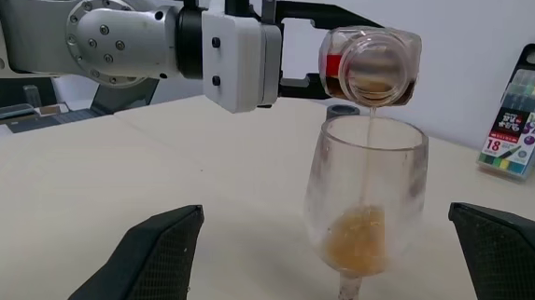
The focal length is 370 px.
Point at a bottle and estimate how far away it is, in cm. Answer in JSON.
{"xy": [371, 83], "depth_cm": 19.8}
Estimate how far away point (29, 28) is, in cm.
22.8
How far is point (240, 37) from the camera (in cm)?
19.5
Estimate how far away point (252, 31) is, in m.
0.197
